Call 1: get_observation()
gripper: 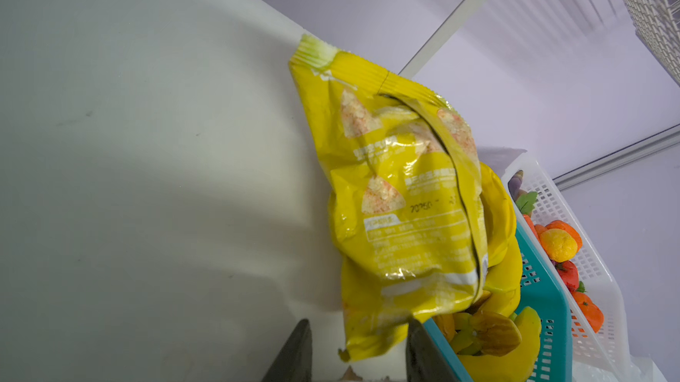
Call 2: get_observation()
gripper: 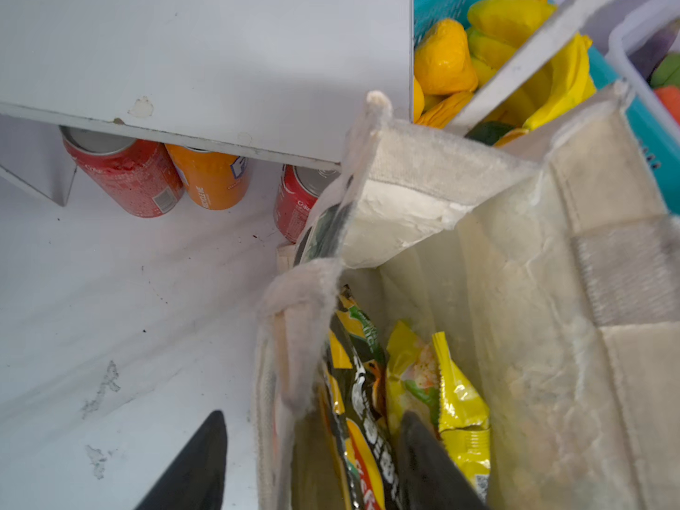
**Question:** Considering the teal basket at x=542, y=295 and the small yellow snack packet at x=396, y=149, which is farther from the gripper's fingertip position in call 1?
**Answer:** teal basket

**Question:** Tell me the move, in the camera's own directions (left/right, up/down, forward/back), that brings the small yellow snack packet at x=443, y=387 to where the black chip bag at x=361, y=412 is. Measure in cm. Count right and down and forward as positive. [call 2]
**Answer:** (-4.6, 2.0, 1.4)

